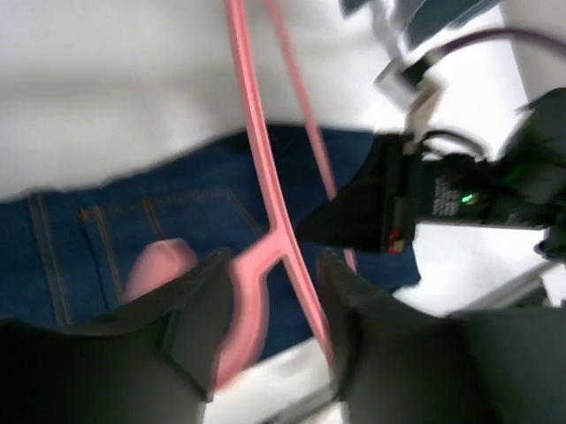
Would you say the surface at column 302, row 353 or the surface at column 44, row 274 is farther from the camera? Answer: surface at column 302, row 353
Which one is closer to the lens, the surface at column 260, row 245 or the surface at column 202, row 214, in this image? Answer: surface at column 260, row 245
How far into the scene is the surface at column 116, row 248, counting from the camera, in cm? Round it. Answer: 29
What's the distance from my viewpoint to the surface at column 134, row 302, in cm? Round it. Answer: 9
